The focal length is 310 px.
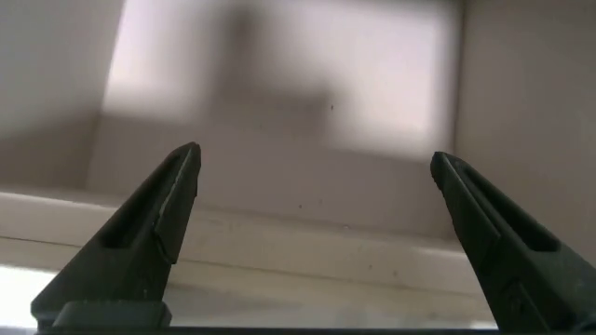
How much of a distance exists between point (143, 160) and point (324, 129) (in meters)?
0.160

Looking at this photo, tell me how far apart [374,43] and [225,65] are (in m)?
0.139

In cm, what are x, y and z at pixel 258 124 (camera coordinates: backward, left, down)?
(-27.6, 3.5, -3.8)

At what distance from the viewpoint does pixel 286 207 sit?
0.275 metres

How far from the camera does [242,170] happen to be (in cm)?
27.2

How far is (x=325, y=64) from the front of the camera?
28.2cm

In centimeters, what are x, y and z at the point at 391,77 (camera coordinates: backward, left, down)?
(-28.5, -8.8, -8.3)

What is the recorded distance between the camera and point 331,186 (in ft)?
0.899

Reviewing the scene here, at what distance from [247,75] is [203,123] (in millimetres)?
58

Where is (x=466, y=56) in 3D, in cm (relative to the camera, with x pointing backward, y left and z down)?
(-28.0, -15.5, -10.1)

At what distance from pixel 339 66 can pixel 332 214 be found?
0.445ft

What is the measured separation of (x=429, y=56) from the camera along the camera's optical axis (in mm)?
287

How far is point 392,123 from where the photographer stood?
0.286 metres

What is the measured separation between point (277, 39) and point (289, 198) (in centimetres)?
14.6

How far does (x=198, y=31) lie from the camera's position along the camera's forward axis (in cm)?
27.3

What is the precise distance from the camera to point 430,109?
0.287 m

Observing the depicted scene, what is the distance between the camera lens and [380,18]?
28.4cm

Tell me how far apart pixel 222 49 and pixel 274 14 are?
5.8 centimetres
